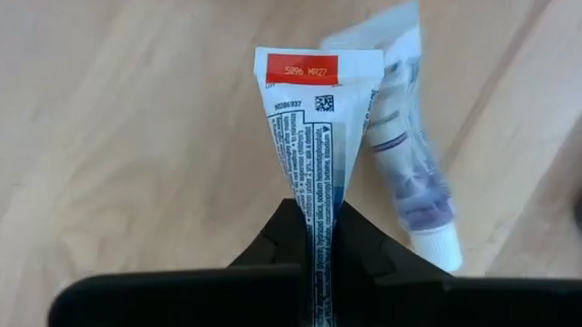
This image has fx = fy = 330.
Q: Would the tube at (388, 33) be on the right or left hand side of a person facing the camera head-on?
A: left
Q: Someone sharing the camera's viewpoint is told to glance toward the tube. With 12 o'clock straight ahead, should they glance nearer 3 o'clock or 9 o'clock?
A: 3 o'clock
